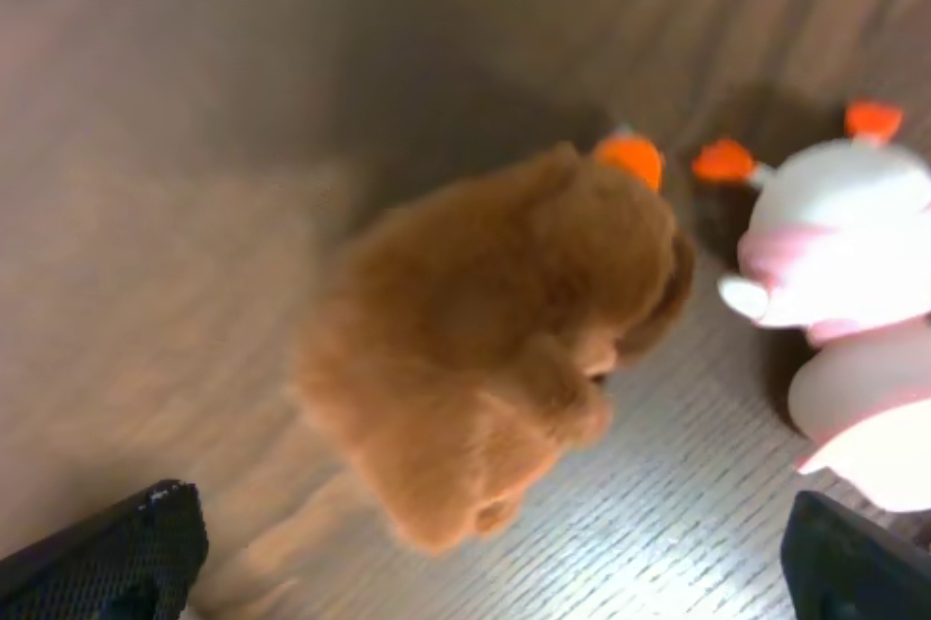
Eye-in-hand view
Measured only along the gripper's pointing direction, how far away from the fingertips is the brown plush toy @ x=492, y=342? 5.9 centimeters
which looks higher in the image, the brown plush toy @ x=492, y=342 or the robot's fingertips The brown plush toy @ x=492, y=342
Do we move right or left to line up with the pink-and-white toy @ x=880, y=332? Right
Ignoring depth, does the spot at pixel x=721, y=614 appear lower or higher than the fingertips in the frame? Lower
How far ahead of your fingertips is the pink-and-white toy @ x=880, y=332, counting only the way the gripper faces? 7.9 centimeters
